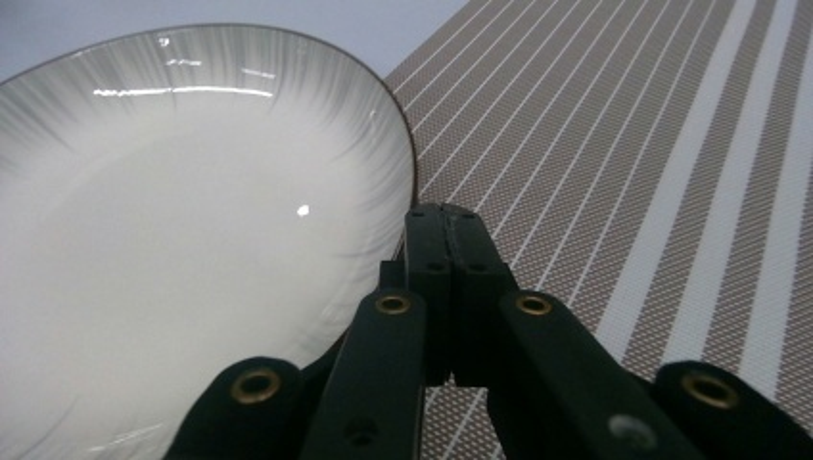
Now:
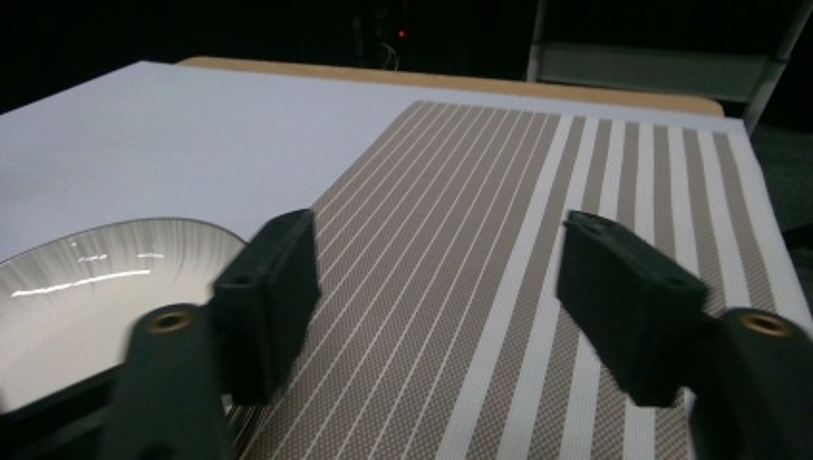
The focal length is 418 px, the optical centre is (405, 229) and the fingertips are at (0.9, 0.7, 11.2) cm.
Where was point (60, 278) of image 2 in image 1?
[135, 82]
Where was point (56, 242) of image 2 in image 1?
[130, 36]
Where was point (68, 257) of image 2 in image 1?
[143, 58]
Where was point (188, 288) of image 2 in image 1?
[286, 118]
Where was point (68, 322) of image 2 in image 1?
[146, 136]
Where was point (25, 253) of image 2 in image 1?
[97, 46]
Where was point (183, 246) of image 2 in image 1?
[282, 64]
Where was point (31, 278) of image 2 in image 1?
[102, 77]
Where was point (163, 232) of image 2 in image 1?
[259, 44]
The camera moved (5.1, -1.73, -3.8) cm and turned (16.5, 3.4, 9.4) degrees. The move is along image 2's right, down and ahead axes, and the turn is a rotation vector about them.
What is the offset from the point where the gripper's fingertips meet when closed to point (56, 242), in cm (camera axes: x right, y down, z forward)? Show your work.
In image 1: (130, 36)
Lens distortion: small
Corrected for the turn = (130, 36) rotated by (-16.5, -3.4, -9.4) degrees = (97, 209)
Parallax in x = 97 - 56 = 41 px
Pixels from centre = 97 - 405 = -308 px
Depth = (focal length × move right - pixels from centre × move ahead) / parallax = (418 × 5.1 - (-308) × (-3.8)) / 41 = (2131.8 - 1170.4) / 41 = 961.4 / 41 = 23.4 cm
Right of the camera ≈ -19.8 cm
Down from the camera ≈ 0.7 cm
Offset = (right, down, depth) - fingertips = (-19.8, 0.7, 23.4) - (0.9, 0.7, 11.2) = (-20.7, 0.0, 12.2) cm
Is that point where the fingertips would close? no
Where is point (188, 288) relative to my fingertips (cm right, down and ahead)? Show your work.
In image 1: (286, 118)
Lens distortion: small
Corrected for the turn = (286, 118) rotated by (-16.5, -3.4, -9.4) degrees = (256, 262)
Parallax in x = 256 - 188 = 68 px
Pixels from centre = 256 - 405 = -149 px
Depth = (focal length × move right - pixels from centre × move ahead) / parallax = (418 × 5.1 - (-149) × (-3.8)) / 68 = (2131.8 - 566.2) / 68 = 1565.6 / 68 = 23.0 cm
Right of the camera = (x - centre x) × depth / focal length = (188 - 405) × 23.0 / 418 = -11.9 cm
Down from the camera = (y - centre y) × depth / focal length = (288 - 229) × 23.0 / 418 = 3.2 cm
Offset = (right, down, depth) - fingertips = (-11.9, 3.2, 23.0) - (0.9, 0.7, 11.2) = (-12.8, 2.5, 11.8) cm
Is that point where the fingertips would close? no
